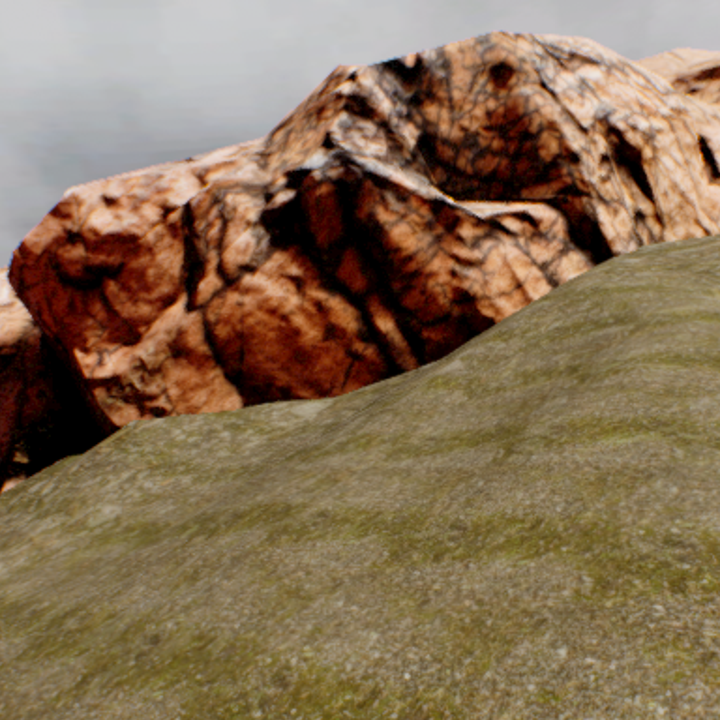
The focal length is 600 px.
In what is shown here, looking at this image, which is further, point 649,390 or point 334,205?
point 334,205

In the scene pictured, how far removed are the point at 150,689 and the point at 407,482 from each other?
5027 mm

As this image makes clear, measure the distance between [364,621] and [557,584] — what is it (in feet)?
7.04

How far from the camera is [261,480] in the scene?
1449 centimetres

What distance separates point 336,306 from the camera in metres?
24.4

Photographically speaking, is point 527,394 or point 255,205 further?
point 255,205

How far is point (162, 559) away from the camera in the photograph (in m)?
11.9

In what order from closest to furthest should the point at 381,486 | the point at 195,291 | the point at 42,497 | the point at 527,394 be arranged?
1. the point at 381,486
2. the point at 527,394
3. the point at 42,497
4. the point at 195,291

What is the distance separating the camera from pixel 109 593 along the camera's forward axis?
11272 millimetres

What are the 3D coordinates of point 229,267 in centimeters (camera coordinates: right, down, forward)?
(-494, -348, 2566)

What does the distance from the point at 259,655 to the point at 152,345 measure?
21.3 meters

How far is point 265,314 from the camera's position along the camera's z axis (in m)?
25.0

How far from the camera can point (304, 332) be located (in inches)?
965

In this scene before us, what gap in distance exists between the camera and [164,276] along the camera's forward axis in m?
27.9

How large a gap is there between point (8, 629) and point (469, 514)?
9.64 meters

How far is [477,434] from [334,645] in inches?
242

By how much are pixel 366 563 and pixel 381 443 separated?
5.51 meters

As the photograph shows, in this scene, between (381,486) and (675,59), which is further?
(675,59)

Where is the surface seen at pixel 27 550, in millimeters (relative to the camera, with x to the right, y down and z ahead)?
(-9183, 5468, 17967)

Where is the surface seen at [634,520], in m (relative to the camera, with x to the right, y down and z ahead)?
(3.14, 1.83, 6.30)

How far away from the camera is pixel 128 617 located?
9403 millimetres

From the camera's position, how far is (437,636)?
5.50 meters

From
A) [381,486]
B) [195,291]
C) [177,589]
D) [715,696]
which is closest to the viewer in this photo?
[715,696]
